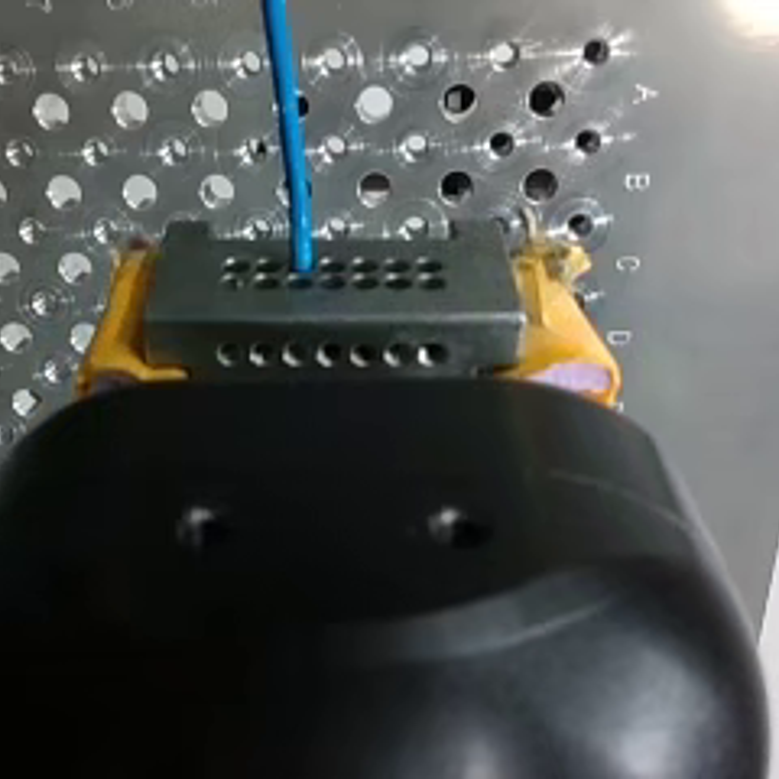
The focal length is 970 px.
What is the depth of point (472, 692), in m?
0.068
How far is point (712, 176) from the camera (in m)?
0.235
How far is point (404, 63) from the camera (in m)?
0.231
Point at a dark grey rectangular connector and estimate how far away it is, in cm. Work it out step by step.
Position in the image: (407, 306)
Opposite edges: (150, 301), (520, 301)
Apparent size = 520 - 150 = 370 px
True size: about 4.7 cm
Depth = focal length * true size / apparent size = 970 * 4.7 / 370 = 12.3 cm
